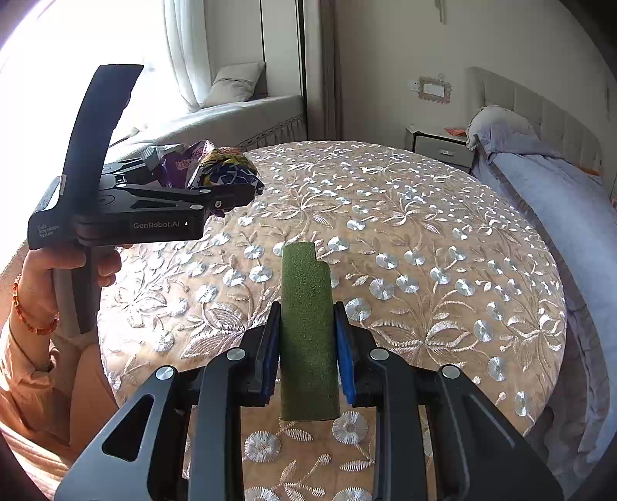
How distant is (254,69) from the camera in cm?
119.3

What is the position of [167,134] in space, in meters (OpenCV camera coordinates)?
(-0.342, -0.290, 0.452)

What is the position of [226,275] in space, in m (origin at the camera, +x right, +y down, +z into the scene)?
(-0.087, 0.023, 0.244)

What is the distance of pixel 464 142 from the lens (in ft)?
3.993

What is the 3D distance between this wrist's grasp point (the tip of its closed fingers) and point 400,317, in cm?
10.7

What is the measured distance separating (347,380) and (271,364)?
0.091 ft

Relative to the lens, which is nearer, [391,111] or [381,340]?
[381,340]

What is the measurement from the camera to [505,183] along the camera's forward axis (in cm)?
91.5

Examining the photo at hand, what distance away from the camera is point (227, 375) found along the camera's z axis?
0.065 meters

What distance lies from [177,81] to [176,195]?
155.6 cm

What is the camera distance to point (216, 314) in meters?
0.206

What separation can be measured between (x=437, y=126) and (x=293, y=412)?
2072mm

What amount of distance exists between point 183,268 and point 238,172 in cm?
14.6

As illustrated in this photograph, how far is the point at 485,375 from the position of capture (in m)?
0.136

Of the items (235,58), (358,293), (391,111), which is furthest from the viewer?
(391,111)

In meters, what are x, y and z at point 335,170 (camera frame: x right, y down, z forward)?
(0.056, -0.165, 0.454)

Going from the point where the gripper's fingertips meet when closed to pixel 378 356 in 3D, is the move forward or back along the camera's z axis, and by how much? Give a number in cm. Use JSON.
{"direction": "back", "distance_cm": 5.6}

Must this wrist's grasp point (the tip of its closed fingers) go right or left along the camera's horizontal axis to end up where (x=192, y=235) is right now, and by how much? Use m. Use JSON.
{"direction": "left", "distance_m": 0.063}

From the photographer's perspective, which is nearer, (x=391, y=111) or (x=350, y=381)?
(x=350, y=381)

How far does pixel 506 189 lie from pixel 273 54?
1622 millimetres

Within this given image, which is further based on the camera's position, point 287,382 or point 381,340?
point 381,340

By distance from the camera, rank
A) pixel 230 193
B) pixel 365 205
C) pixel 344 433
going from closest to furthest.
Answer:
pixel 344 433 → pixel 230 193 → pixel 365 205

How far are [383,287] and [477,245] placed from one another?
0.169m

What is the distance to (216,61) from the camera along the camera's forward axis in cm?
123.0

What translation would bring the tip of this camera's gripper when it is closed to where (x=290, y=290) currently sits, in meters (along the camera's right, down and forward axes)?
(-0.010, -0.018, -0.010)

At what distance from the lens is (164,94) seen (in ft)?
3.348

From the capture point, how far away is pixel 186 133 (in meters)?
0.499
